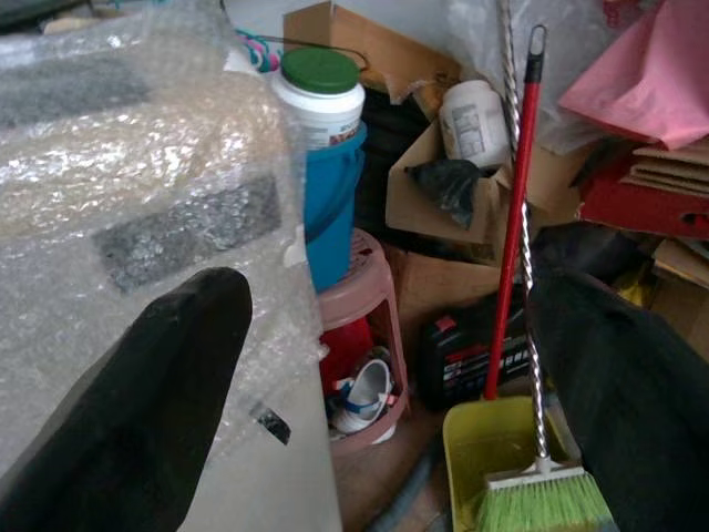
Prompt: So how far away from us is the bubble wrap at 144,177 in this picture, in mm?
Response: 301 mm

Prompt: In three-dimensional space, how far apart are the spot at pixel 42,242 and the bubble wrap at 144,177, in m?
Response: 0.073 m

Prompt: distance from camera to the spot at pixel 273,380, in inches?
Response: 16.7 in

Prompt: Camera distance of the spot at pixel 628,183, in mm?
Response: 655 mm

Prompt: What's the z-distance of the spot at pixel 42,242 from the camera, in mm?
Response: 270 mm

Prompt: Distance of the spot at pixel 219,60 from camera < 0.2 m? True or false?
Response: false

